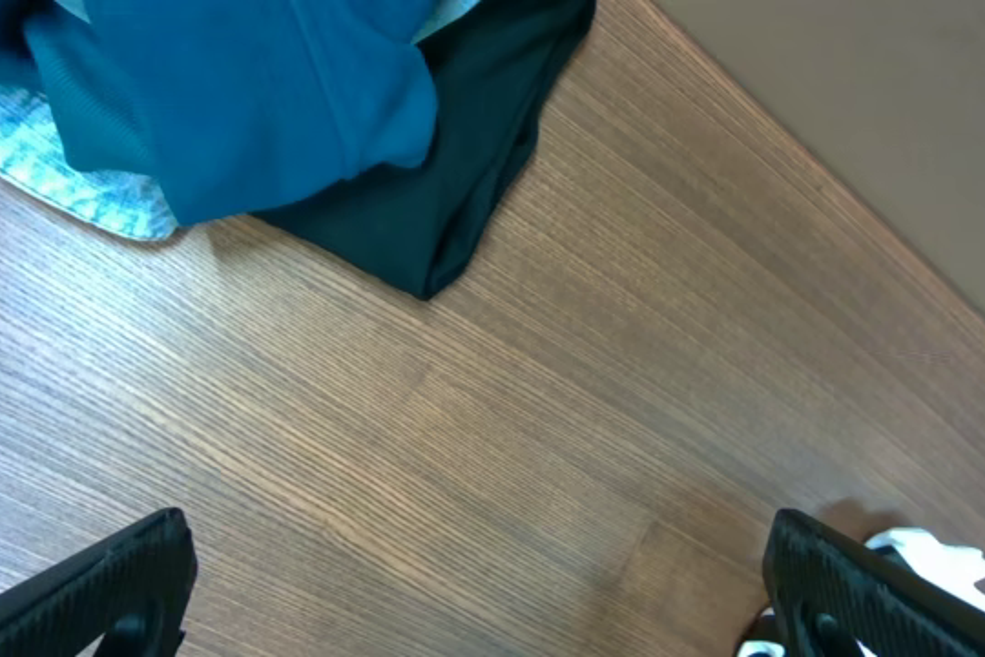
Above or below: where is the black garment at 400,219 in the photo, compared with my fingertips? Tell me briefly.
In the photo, the black garment at 400,219 is above the fingertips.

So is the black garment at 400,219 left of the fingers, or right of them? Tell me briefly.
From what I can see, left.

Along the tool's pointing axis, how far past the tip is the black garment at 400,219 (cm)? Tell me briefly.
It's 20.2 cm.

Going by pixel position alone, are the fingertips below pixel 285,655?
No.

